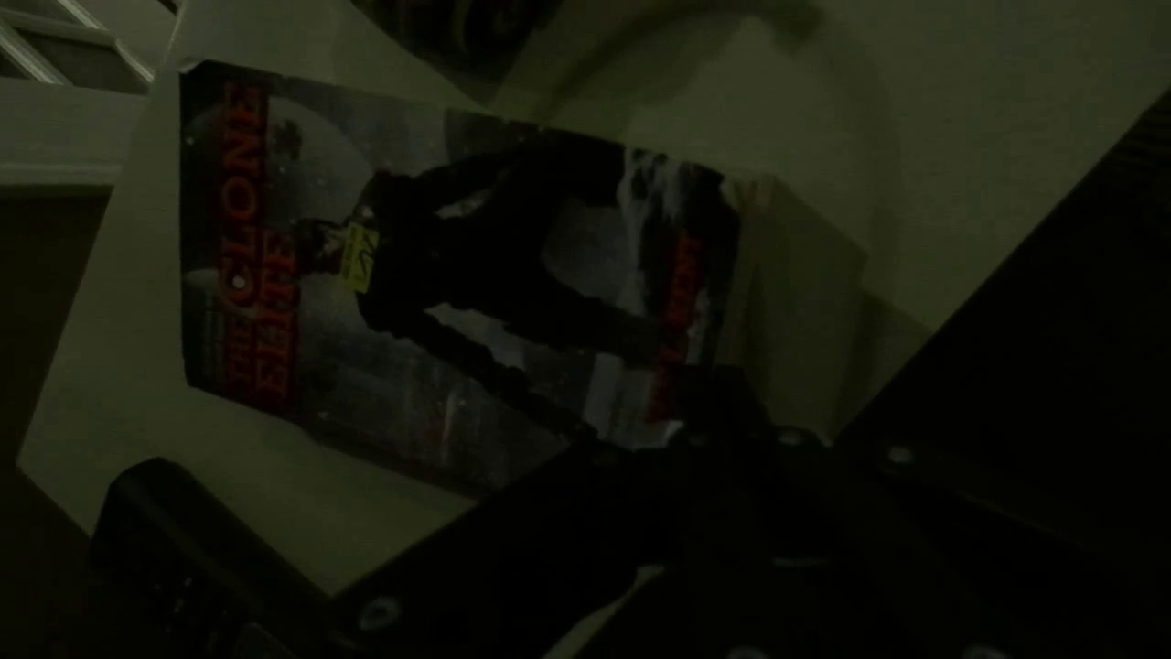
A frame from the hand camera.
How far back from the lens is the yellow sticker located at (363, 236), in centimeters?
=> 18.4 centimeters
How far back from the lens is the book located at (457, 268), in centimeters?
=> 17.8 centimeters
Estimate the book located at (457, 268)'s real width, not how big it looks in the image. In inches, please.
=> 4.1 inches
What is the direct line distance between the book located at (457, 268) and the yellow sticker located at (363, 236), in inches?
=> 1.2 inches
